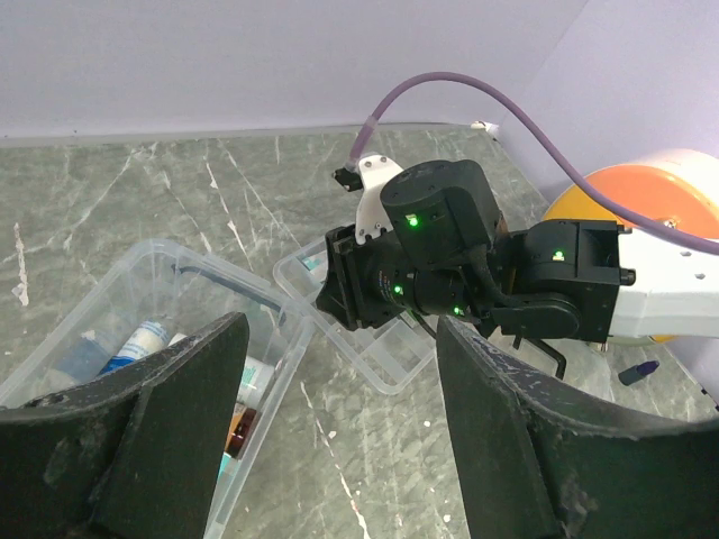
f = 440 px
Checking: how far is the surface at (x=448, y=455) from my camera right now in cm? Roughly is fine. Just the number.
48

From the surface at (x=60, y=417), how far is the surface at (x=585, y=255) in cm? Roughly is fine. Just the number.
30

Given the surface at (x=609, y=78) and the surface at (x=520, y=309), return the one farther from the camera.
surface at (x=609, y=78)

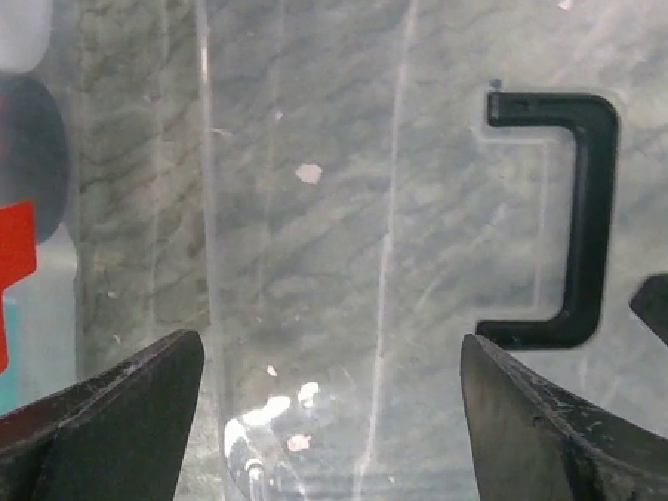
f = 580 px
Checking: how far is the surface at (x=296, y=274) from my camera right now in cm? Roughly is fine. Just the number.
19

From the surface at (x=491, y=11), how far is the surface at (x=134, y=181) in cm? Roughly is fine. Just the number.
12

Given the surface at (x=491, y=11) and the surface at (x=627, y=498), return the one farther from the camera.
surface at (x=491, y=11)

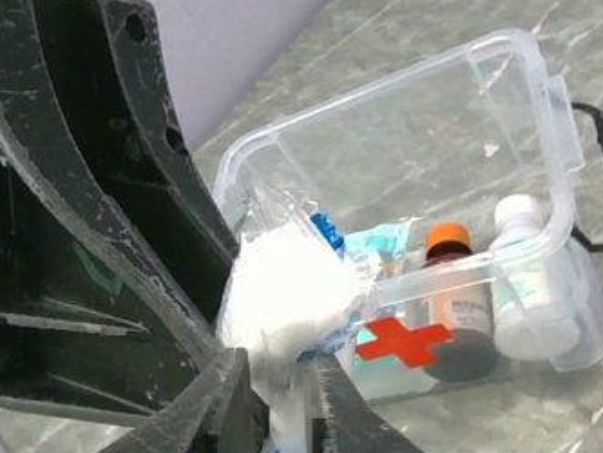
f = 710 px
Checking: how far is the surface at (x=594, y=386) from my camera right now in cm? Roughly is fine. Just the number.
39

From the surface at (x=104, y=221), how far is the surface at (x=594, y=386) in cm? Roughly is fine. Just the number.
32

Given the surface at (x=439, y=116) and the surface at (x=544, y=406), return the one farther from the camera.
surface at (x=439, y=116)

